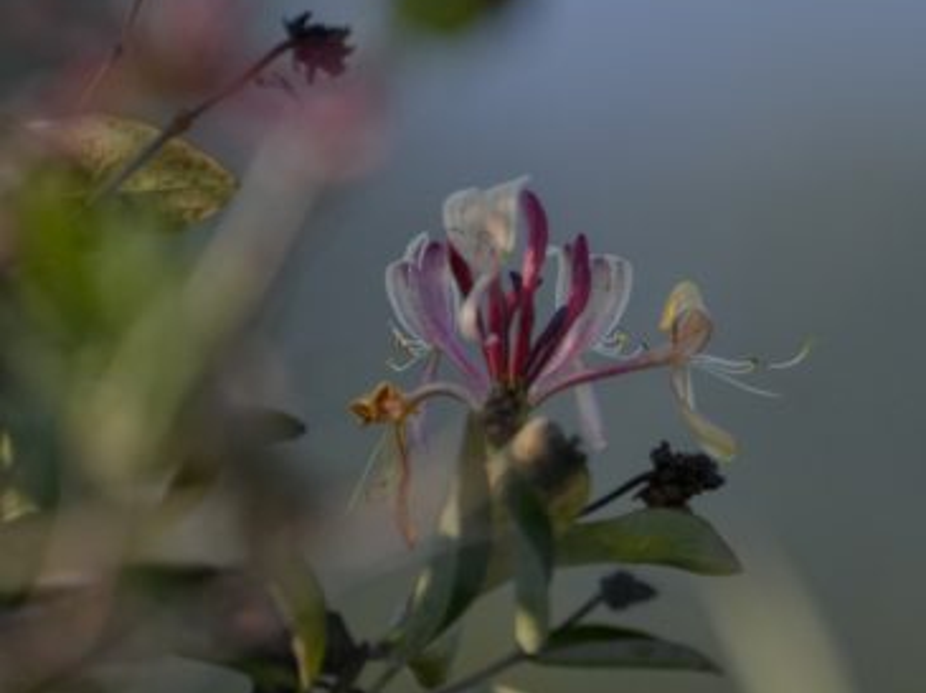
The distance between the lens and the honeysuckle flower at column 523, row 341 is 35.0 inches.
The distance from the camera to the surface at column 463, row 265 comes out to 35.5 inches.
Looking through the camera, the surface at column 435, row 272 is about 35.5 inches away.
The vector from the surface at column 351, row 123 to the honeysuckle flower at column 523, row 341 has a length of 8.4 inches.
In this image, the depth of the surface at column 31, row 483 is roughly 29.5 inches.
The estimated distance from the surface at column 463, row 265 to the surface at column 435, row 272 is 0.2 inches.
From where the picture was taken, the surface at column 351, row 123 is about 26.8 inches away.
